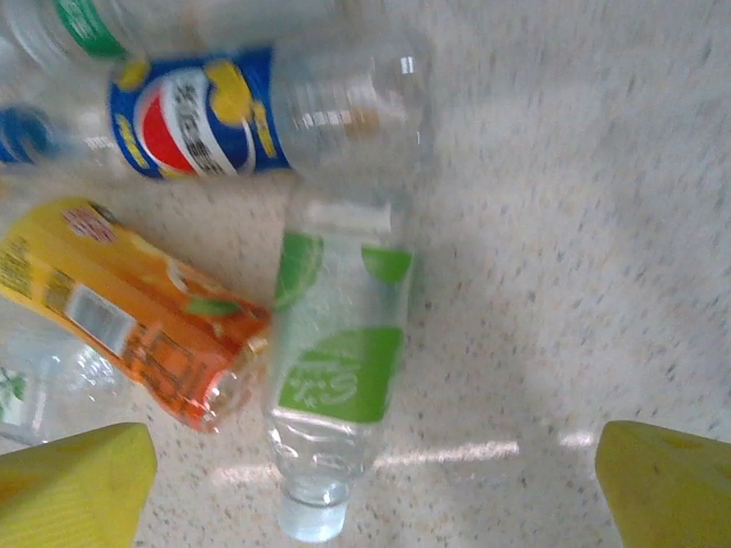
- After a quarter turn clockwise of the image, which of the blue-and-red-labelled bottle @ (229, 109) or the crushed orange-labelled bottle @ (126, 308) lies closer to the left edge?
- The crushed orange-labelled bottle.
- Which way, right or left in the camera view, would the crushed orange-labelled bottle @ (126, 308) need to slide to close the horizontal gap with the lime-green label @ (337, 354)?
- Right.
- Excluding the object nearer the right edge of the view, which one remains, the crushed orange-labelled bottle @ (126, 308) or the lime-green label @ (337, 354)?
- The crushed orange-labelled bottle.
